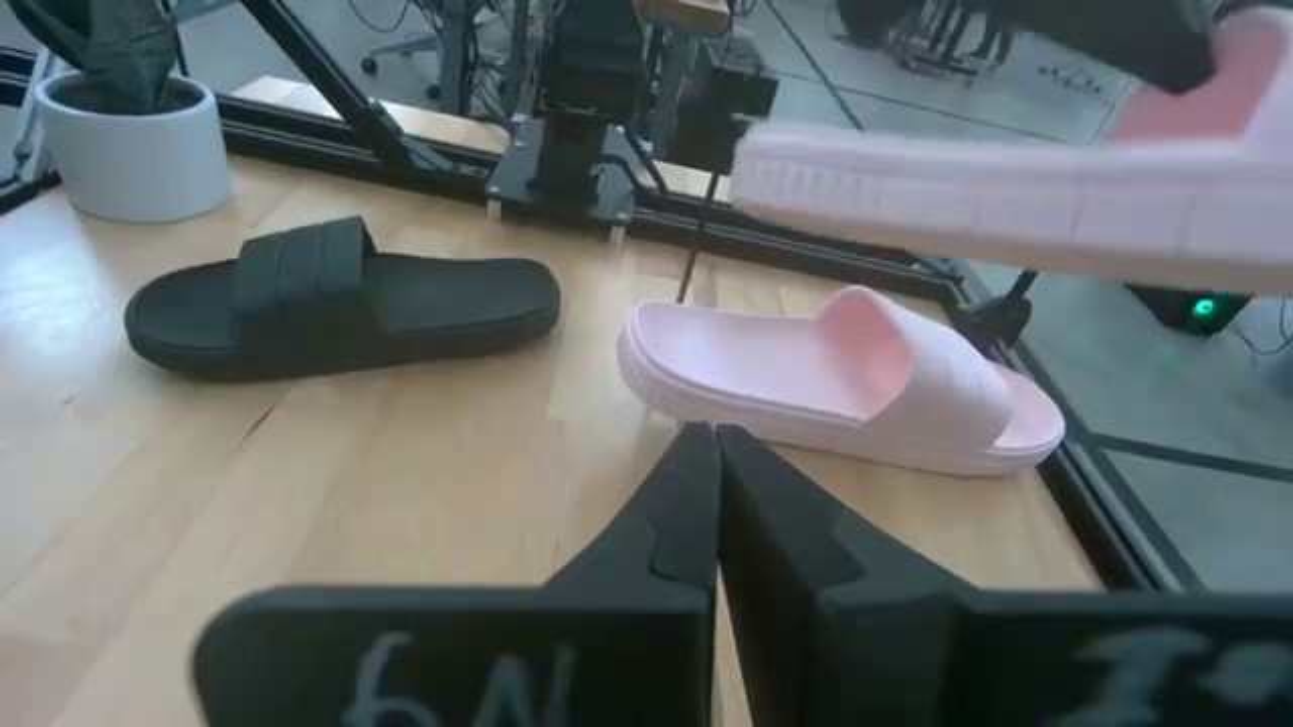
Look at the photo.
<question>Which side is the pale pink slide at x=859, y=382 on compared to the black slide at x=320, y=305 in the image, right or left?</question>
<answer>right</answer>
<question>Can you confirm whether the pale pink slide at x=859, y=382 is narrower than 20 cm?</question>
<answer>yes</answer>
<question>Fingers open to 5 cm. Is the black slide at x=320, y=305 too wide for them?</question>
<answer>yes</answer>
